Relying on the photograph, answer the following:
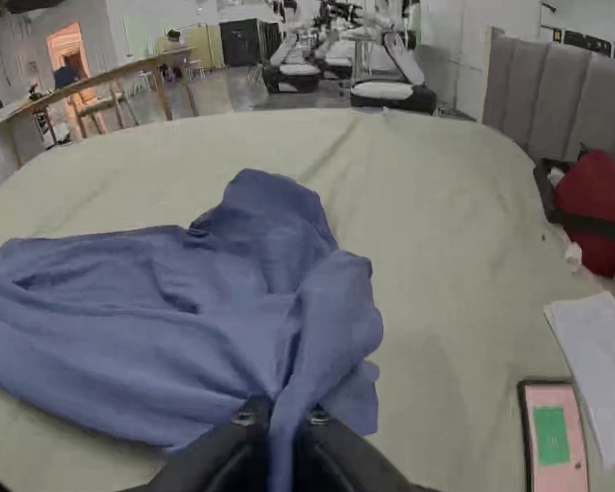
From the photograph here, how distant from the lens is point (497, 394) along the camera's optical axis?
0.216 meters

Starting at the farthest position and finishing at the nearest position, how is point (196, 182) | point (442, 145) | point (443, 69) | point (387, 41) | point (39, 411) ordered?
point (443, 69)
point (387, 41)
point (442, 145)
point (196, 182)
point (39, 411)

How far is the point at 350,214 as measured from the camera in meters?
0.433

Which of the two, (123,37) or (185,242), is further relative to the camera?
(123,37)

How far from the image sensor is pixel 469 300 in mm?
303

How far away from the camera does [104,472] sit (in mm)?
156

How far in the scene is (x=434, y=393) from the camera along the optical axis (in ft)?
0.738

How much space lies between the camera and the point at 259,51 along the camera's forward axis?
6782mm

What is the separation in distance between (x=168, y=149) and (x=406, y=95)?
78.48 inches

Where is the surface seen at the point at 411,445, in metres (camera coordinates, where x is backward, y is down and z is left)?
(-0.191, 0.155, -0.088)

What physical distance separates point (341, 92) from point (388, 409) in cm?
382.8

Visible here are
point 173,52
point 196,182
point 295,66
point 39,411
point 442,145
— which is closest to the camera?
point 39,411

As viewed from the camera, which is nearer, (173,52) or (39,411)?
(39,411)

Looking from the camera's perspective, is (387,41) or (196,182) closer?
(196,182)

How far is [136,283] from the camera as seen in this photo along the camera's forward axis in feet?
0.909

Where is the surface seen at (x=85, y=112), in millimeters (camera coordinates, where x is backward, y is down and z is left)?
(-2345, -1498, 2290)

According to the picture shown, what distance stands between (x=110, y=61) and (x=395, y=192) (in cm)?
748.6

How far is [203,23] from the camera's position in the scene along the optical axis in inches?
233.12

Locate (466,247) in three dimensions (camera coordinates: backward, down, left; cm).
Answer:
(-37.4, -0.2, -22.0)

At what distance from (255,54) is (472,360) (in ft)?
27.955

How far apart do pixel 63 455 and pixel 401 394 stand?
317 millimetres

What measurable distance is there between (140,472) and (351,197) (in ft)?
1.482

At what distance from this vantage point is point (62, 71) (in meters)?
1.677
